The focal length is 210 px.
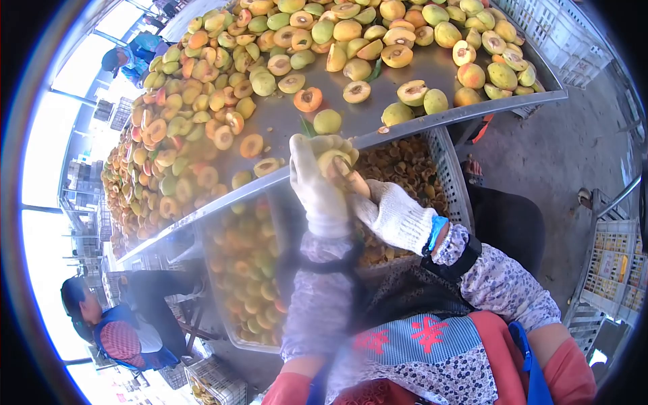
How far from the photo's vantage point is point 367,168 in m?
0.644

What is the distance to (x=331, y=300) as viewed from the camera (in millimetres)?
271

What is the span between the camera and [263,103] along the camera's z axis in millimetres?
420

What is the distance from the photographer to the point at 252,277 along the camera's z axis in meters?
0.557

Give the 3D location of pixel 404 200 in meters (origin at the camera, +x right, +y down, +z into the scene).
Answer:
(0.079, -0.008, 0.254)

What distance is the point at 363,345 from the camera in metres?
0.215

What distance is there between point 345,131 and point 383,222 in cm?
19.8

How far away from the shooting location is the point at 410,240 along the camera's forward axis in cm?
23.6

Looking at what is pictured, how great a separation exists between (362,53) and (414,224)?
333mm

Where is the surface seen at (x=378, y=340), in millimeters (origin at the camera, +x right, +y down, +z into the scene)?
(45, 163, 212)

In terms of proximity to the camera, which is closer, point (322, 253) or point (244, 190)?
point (322, 253)

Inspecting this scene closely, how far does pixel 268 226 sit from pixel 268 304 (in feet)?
0.781

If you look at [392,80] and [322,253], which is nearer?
[322,253]

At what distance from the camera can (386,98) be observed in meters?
0.365

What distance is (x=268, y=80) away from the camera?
1.253ft

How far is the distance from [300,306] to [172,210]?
432mm

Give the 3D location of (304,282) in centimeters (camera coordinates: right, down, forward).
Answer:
(-5.1, 10.4, 26.9)

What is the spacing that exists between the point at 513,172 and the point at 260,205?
847mm

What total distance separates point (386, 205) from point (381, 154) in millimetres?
433

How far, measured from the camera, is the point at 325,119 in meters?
0.351
